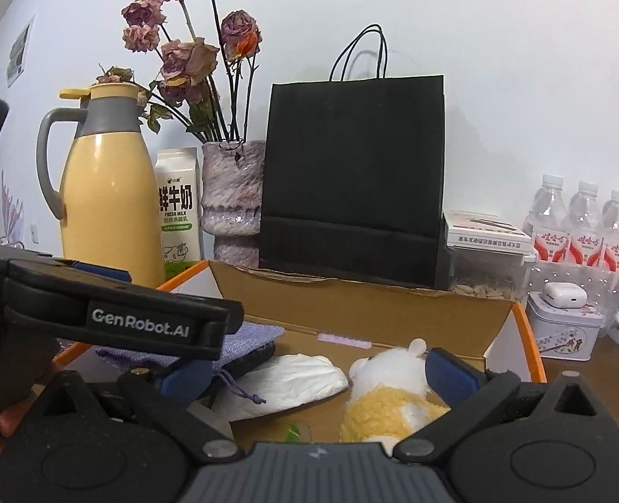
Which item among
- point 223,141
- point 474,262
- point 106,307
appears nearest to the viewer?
point 106,307

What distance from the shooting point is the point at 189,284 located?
334 mm

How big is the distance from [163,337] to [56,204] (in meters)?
0.303

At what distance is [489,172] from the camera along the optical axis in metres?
0.438

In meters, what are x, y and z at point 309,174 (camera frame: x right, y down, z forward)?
(0.000, -0.105, 0.447)

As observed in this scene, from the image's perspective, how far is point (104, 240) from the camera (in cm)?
32.4

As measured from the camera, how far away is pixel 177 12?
58.9 centimetres

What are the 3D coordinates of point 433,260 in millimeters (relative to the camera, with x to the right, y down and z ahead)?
(151, 10, 389)

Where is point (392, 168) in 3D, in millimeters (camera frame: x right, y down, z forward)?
(101, -102, 393)

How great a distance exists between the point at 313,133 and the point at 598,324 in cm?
45.4

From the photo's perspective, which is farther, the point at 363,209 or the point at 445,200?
the point at 445,200

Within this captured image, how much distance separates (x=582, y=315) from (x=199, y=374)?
418 millimetres

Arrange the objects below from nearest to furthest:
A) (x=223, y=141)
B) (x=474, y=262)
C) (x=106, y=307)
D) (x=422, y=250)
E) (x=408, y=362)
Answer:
(x=106, y=307), (x=408, y=362), (x=474, y=262), (x=422, y=250), (x=223, y=141)

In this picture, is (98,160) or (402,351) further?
(98,160)

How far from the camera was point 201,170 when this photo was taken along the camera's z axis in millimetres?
516

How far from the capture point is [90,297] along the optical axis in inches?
3.61

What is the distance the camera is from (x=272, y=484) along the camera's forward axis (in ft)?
0.144

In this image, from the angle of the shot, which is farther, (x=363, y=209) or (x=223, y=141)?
(x=223, y=141)

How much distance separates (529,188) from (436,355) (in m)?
0.430

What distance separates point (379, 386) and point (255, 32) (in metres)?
0.376

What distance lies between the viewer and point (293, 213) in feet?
1.534

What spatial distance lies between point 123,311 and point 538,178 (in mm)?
522

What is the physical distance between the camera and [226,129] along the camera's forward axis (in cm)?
53.8
